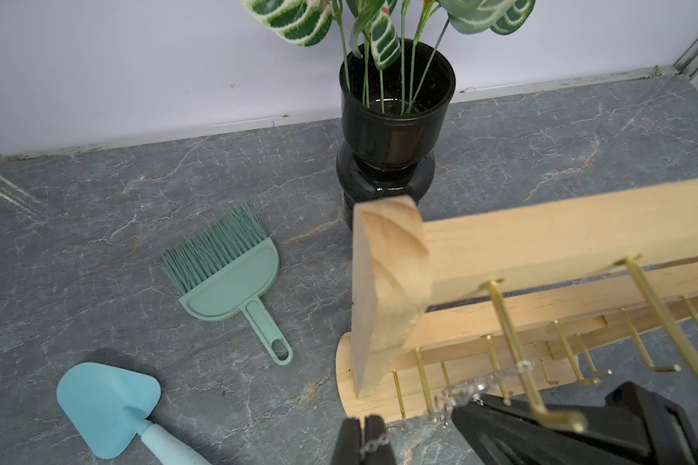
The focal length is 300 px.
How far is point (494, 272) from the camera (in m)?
0.071
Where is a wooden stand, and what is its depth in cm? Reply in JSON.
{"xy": [696, 228], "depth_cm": 7.9}
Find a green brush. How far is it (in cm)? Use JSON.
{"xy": [220, 269], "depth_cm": 36.2}
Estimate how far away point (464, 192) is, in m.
0.419
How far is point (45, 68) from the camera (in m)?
0.384
